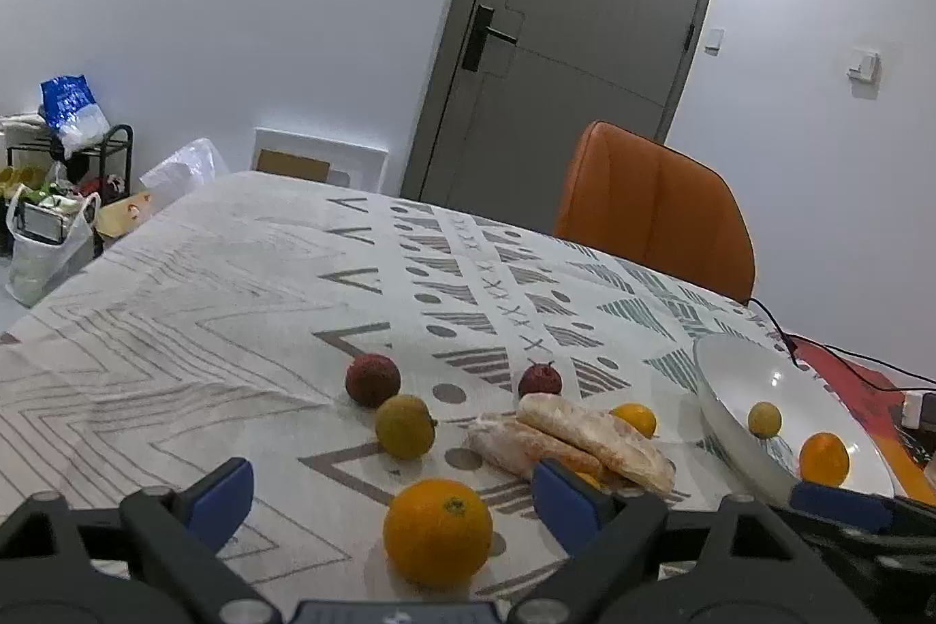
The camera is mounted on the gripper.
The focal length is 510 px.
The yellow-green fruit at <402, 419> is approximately 1.0 in in width.
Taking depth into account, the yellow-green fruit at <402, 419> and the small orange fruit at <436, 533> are 2.6 in apart.
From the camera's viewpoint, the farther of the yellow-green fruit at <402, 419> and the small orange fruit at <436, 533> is the yellow-green fruit.
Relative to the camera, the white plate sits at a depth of 13.7 in.
